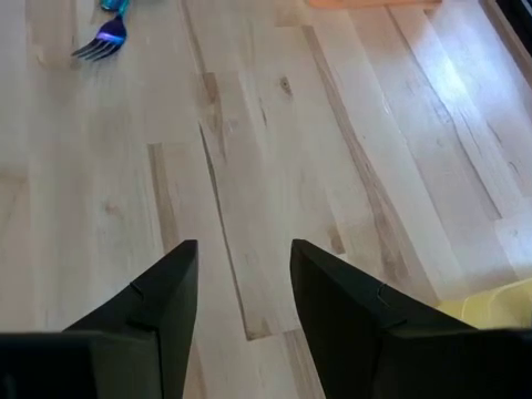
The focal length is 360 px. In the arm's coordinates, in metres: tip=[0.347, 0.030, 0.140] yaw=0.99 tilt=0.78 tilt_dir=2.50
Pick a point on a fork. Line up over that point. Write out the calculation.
Fork: at (103, 45)
Spot straight below the gripper: (222, 315)
Error right in the picture ≈ -0.104 m
Error up in the picture ≈ 0.220 m
Picture right, in the arm's axes = (cos(yaw), sin(yaw)) = (cos(0.99), sin(0.99)) = (0.549, 0.836)
Picture up, in the arm's axes = (-sin(yaw), cos(yaw)) = (-0.836, 0.549)
Move = error right × picture right + error up × picture up = -0.104 × (0.549, 0.836) + 0.220 × (-0.836, 0.549) = (-0.241, 0.034) m
New position = tip + move = (0.347, 0.030) + (-0.241, 0.034) = (0.106, 0.064) m
Distance to move = √((-0.241)² + 0.034²) = 0.243 m
Lined up already (within 0.02 m)? 0.243 ≥ 0.02, so no
